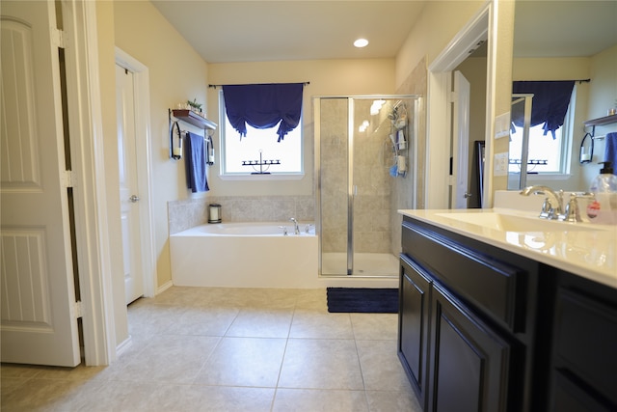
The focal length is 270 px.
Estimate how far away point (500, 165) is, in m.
1.479
